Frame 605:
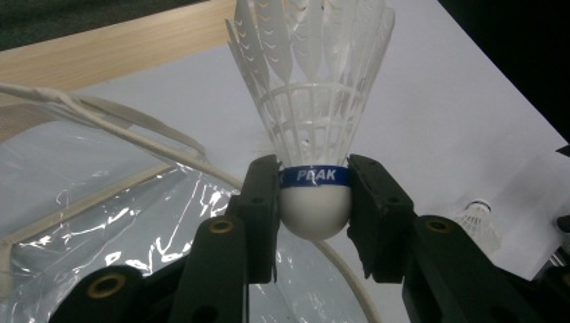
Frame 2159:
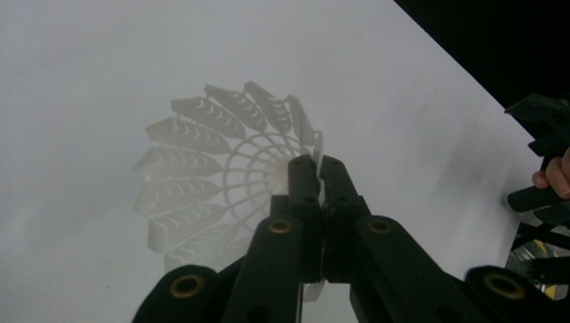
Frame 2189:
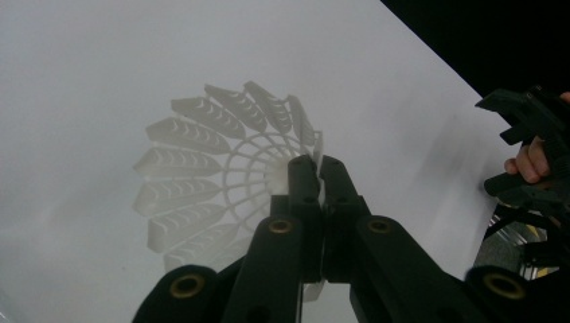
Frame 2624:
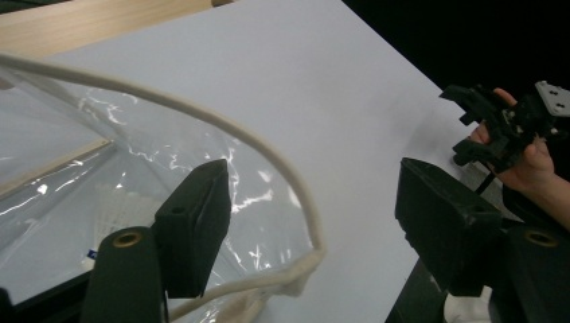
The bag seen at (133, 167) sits 12.5 in from the camera.
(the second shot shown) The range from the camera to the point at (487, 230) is 12.8 in.
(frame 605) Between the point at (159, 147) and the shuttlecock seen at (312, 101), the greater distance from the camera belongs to the point at (159, 147).
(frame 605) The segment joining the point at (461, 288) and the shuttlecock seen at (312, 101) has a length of 2.4 in.
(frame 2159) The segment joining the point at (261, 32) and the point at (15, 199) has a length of 9.9 in.
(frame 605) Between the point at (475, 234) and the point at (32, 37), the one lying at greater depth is the point at (32, 37).
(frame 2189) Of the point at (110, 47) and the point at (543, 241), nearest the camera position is the point at (110, 47).
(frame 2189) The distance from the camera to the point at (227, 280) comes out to 2.5 in.
